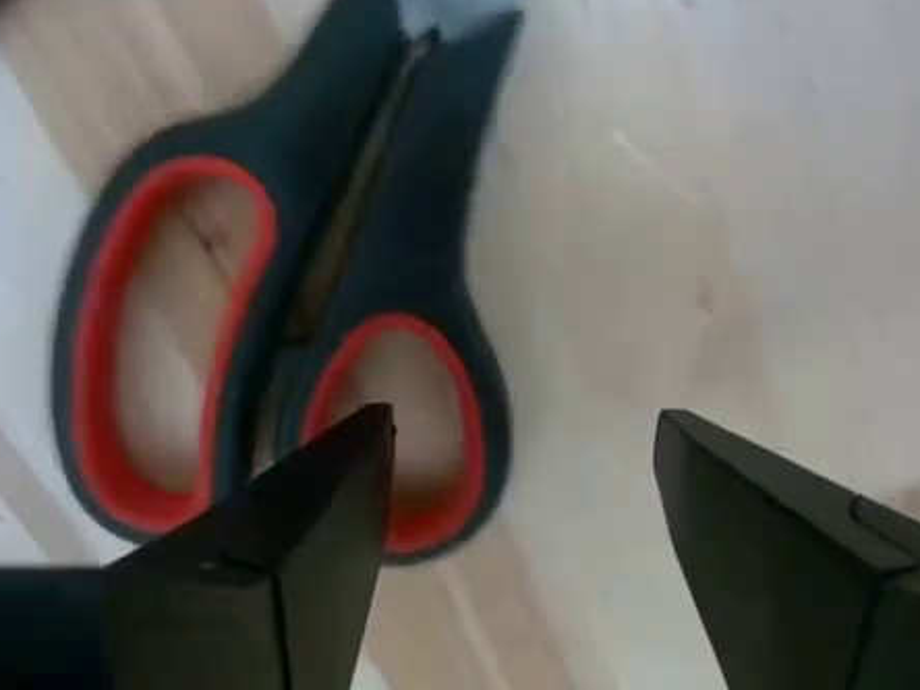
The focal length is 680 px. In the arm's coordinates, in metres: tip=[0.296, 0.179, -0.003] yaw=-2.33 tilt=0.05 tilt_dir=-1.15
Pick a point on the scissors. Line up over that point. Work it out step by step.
Scissors: at (396, 69)
Where the gripper would land: (524, 413)
Offset right in the picture ~ -0.020 m
Offset up in the picture ~ 0.056 m
Picture right, in the arm's axes = (cos(yaw), sin(yaw)) = (cos(-2.33), sin(-2.33)) = (-0.688, -0.725)
Picture up, in the arm's axes = (-sin(yaw), cos(yaw)) = (0.725, -0.688)
Move = offset right * picture right + offset up * picture up = -0.020 * (-0.688, -0.725) + 0.056 * (0.725, -0.688) = (0.054, -0.024) m
Target = tip + move = (0.296, 0.179) + (0.054, -0.024) = (0.350, 0.155) m
Length of the move = sqrt(0.054**2 + (-0.024)**2) = 0.059 m
Lined up to begin with (within 0.02 m)? 0.059 >= 0.02, so no
